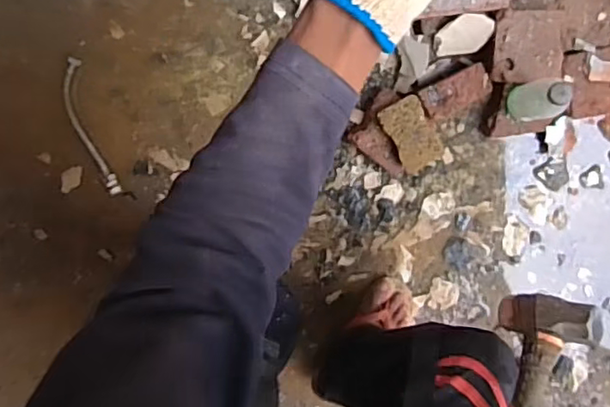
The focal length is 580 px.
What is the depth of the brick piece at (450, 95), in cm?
91.2
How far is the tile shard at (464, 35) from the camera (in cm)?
90.0
